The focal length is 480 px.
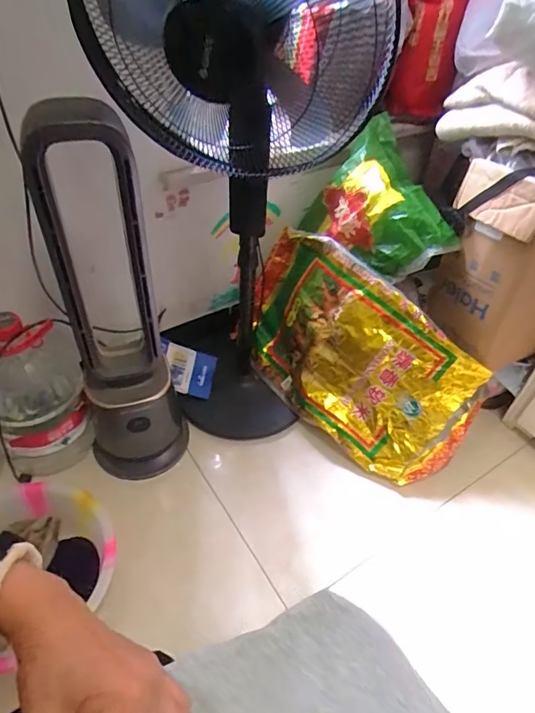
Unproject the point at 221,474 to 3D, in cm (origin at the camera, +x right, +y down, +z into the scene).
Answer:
(-11.9, 30.5, 125.4)

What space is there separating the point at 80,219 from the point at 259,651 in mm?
827

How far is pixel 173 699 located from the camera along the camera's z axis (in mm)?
340

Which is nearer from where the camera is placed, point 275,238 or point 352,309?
point 352,309

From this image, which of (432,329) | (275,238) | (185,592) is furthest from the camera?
(275,238)

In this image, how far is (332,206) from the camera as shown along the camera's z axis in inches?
55.28

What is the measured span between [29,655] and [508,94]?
4.265ft

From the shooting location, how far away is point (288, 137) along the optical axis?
75.6cm

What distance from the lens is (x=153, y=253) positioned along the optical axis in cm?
133.2

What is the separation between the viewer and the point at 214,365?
1.413 meters

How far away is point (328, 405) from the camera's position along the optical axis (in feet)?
4.240

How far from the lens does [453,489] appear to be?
1.237 metres

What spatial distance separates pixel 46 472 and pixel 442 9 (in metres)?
1.594

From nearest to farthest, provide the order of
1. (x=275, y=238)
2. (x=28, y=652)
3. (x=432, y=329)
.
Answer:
(x=28, y=652)
(x=432, y=329)
(x=275, y=238)

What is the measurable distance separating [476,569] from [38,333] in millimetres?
1076

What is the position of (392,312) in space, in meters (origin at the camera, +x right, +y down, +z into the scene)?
(0.312, -0.110, 1.210)

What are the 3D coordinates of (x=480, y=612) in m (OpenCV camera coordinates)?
(0.450, 0.540, 1.022)

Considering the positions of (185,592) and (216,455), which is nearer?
(185,592)

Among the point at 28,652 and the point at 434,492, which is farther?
the point at 434,492

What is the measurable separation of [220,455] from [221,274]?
1.691 ft

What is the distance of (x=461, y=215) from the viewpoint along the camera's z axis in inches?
45.78

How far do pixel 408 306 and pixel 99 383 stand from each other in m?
0.753

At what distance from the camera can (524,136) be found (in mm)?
1009
